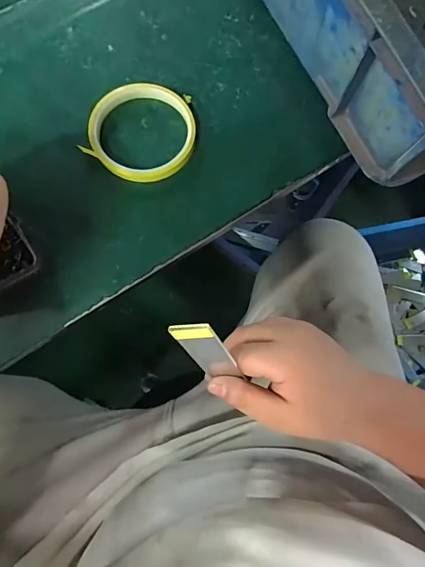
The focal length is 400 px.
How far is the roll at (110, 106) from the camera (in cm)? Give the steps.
Edge pixels: (77, 147), (194, 147)
True span ≈ 10.4 cm
Span in the image = 194 - 77 = 117 px
Depth = focal length · true span / span in the image = 400 · 10.4 / 117 = 35.6 cm
